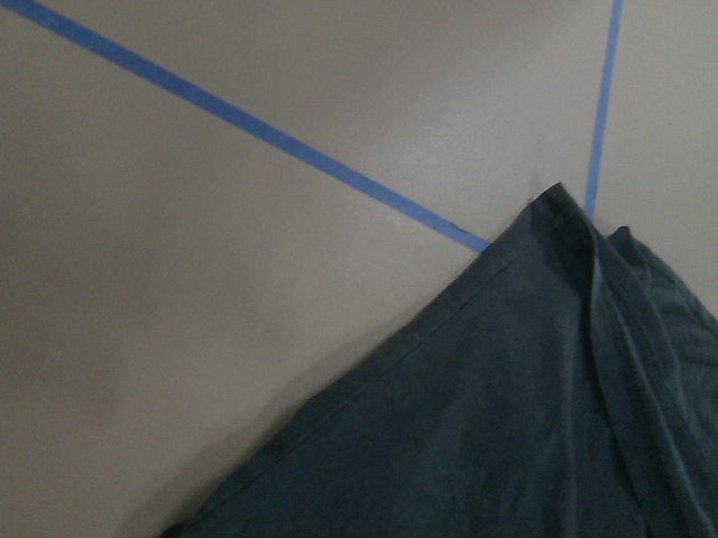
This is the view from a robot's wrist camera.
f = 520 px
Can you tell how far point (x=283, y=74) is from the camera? About 27.8 centimeters
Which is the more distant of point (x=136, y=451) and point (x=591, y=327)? Point (x=591, y=327)
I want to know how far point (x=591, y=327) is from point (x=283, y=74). About 23.4 centimeters
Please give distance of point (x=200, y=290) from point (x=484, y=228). About 16.9 centimeters
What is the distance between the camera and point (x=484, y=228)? About 31.2 centimeters
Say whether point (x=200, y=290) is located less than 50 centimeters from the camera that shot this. Yes
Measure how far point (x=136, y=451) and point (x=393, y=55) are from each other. About 25.1 centimeters
